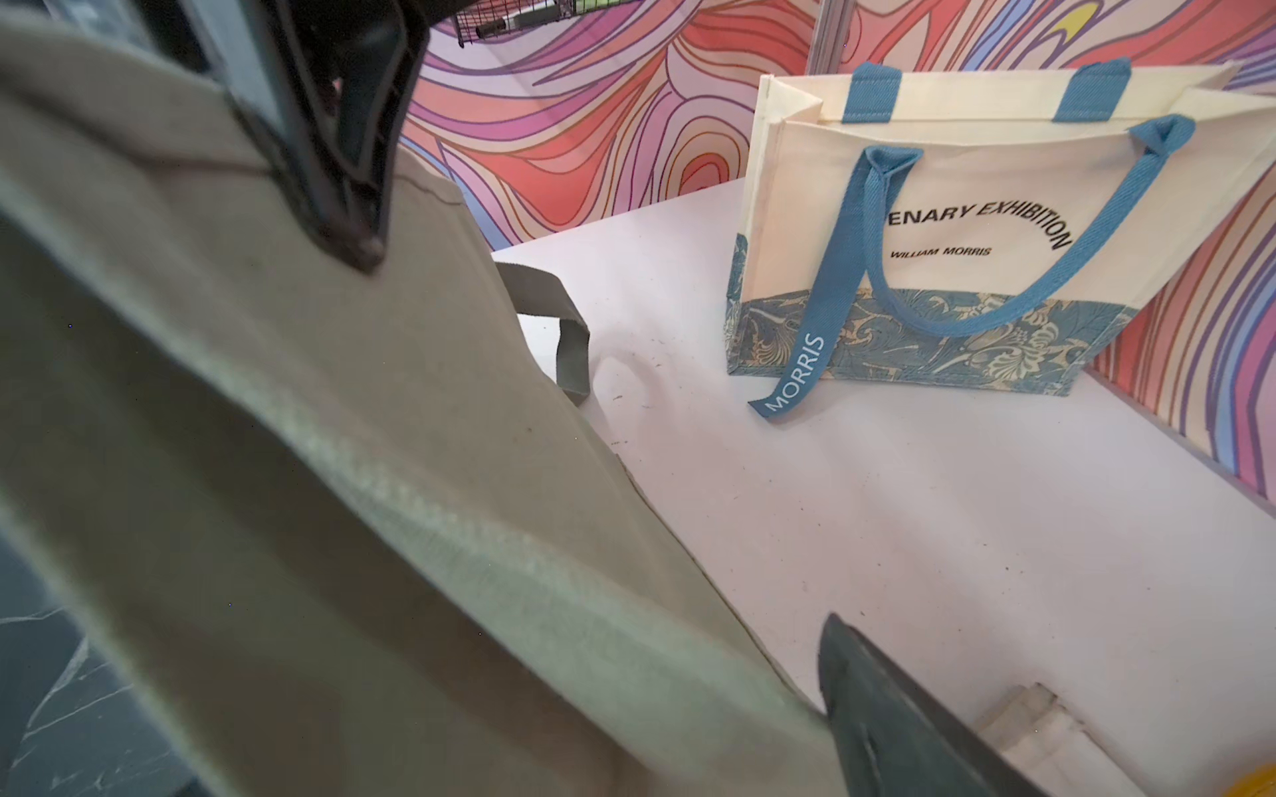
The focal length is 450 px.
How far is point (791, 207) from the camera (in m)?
0.373
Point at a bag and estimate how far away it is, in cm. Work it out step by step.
Location: (972, 214)
Edge pixels: (998, 72), (1003, 390)
Size in the image = √((1003 - 998)² + (390 - 72)²) = 318 px
Real size ≈ 28.2 cm
Depth = focal length · real size / size in the image = 450 · 28.2 / 318 = 39.9 cm
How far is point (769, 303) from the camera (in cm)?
44.3
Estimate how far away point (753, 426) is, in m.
0.473
